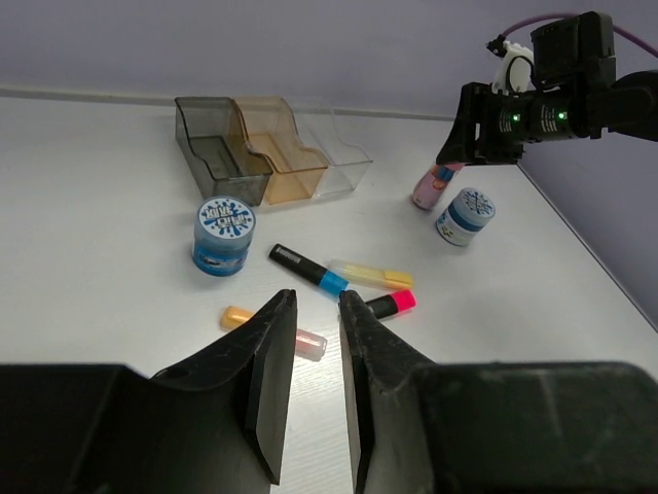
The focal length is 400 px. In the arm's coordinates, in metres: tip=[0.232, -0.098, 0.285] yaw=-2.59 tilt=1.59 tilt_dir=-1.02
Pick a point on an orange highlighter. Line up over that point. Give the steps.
Orange highlighter: at (312, 345)
Spot straight below the gripper: (224, 465)
Error right in the picture ≈ 0.074 m
Error up in the picture ≈ 0.122 m
Picture right, in the arm's axes = (cos(yaw), sin(yaw)) = (cos(-2.59), sin(-2.59)) = (-0.852, -0.524)
Picture up, in the arm's axes = (-sin(yaw), cos(yaw)) = (0.524, -0.852)
Move = error right × picture right + error up × picture up = 0.074 × (-0.852, -0.524) + 0.122 × (0.524, -0.852) = (0.001, -0.143) m
New position = tip + move = (0.232, -0.098) + (0.001, -0.143) = (0.233, -0.241) m
Distance to move = √(0.001² + (-0.143)²) = 0.143 m
Lined up to begin with (within 0.02 m)? 0.143 ≥ 0.02, so no
